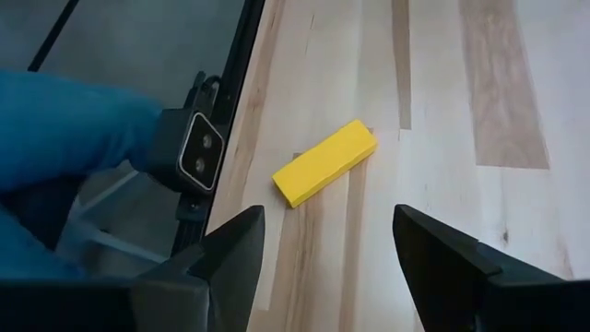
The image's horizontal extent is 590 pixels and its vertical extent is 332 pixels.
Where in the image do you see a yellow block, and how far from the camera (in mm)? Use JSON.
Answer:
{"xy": [324, 163], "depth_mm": 206}

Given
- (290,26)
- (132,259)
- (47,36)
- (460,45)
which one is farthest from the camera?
(47,36)

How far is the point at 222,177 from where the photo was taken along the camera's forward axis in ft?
0.75

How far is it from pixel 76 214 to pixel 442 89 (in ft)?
4.13

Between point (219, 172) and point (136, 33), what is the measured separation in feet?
5.84

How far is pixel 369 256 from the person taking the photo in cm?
19.2

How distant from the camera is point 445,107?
0.752 feet

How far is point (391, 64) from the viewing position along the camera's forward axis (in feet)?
0.83

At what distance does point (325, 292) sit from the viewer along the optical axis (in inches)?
7.33

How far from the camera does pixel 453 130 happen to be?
0.22 m

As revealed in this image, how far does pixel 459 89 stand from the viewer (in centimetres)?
23.4

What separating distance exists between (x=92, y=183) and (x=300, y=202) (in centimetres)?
128.5

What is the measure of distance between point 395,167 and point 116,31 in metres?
1.96

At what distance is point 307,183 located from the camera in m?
0.20

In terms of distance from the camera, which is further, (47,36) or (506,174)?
(47,36)

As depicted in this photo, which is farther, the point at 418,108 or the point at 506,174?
the point at 418,108

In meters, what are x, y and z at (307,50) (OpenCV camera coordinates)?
(0.008, -0.107, 0.270)

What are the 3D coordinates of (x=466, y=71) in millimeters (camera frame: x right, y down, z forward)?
(135, -78, 240)
